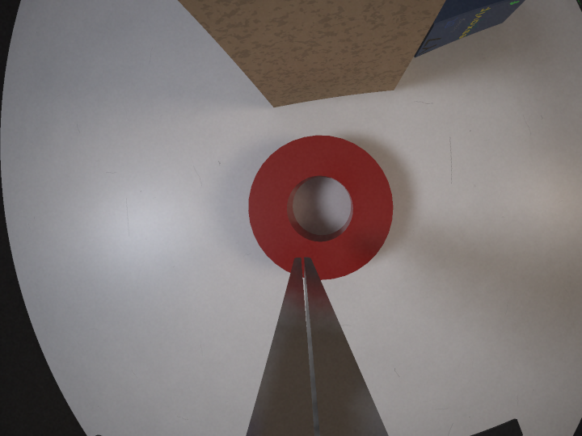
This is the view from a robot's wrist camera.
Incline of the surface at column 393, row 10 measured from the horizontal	90 deg
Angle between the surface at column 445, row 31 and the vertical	0 deg
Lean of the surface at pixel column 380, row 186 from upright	90 deg
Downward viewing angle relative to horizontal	79 deg
